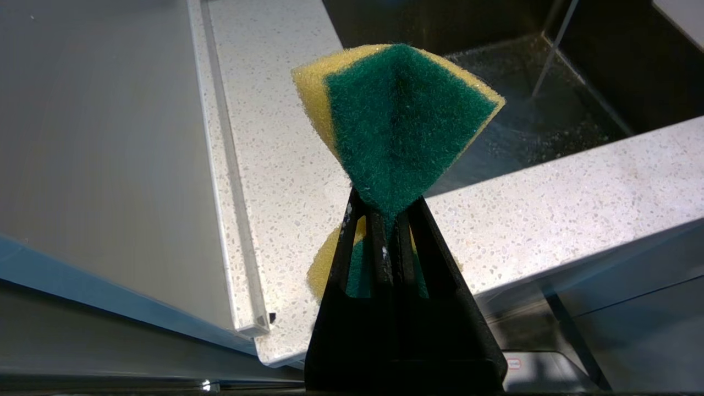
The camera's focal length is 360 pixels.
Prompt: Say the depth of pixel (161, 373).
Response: The depth is 20.9 cm.

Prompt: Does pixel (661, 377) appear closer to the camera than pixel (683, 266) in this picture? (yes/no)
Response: No.

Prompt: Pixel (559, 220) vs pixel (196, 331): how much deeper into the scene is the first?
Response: About 11.2 cm.

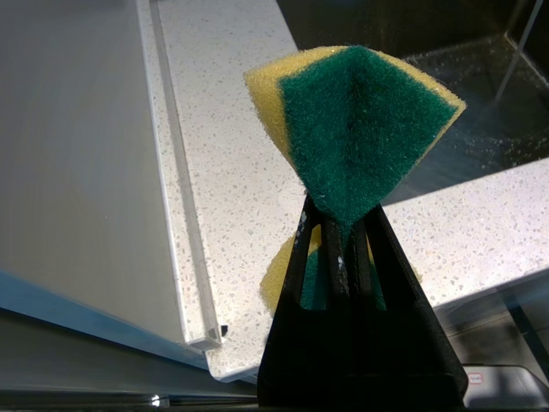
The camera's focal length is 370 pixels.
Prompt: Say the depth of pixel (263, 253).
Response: The depth is 32.5 cm.

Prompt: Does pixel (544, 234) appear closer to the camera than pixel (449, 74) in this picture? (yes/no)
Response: Yes.

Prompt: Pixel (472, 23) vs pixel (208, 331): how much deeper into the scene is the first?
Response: About 36.4 cm.

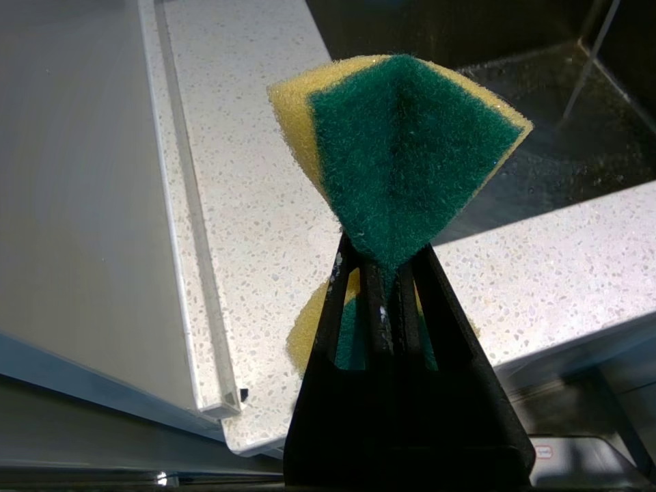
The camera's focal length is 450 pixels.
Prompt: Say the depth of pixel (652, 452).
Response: The depth is 88.2 cm.

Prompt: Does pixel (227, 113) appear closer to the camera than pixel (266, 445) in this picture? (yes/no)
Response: No.

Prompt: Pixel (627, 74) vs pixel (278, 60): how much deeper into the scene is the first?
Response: About 18.2 cm.

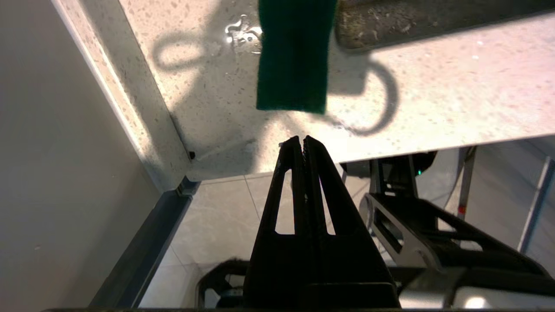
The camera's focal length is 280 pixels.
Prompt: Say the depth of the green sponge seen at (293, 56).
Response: The depth is 20.8 cm.

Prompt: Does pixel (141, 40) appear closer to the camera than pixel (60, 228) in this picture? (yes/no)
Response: No.

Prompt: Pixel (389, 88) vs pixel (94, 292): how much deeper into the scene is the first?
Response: About 4.7 cm.

